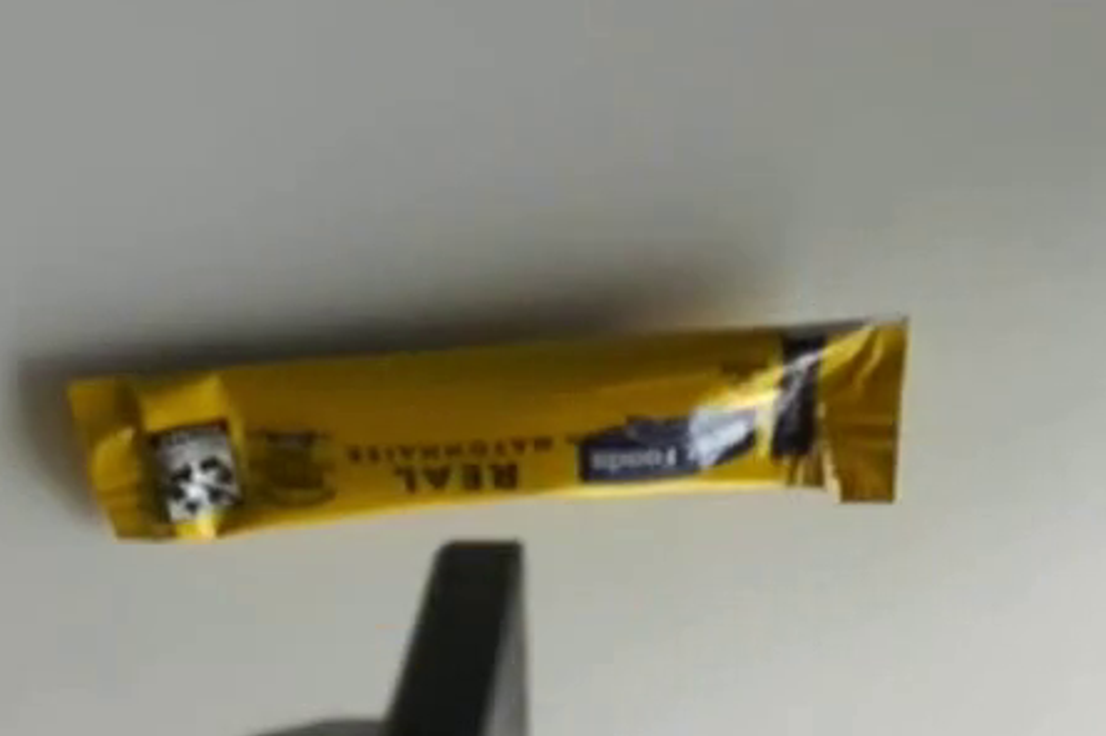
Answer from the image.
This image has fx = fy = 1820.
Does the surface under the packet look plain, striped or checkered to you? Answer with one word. Plain
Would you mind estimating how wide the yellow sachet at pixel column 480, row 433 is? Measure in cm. 2.1 cm
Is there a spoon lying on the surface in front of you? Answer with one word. No
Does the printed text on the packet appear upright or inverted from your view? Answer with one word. Inverted
